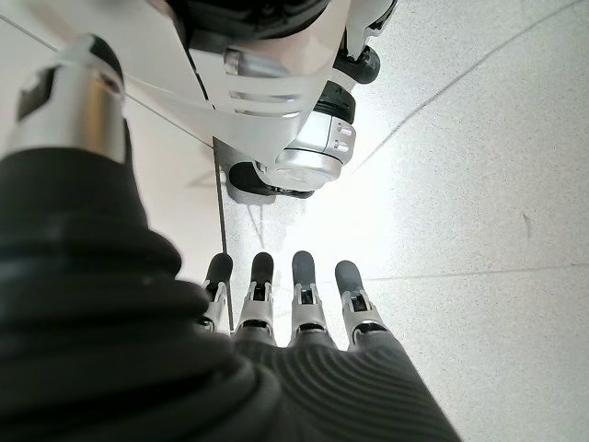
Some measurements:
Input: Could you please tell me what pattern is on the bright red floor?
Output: The floor isn't red; it's pale, with thin grey lines.
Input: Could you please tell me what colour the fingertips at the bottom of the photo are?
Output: The fingertips are dark grey to black.
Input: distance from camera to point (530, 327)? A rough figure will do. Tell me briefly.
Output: Close to 57 cm.
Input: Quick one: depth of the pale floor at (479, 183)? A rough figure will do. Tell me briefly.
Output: Roughly 59 cm from the viewpoint.
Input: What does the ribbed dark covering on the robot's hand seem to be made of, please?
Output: It seems to be made of a flexible, rubber-like material.
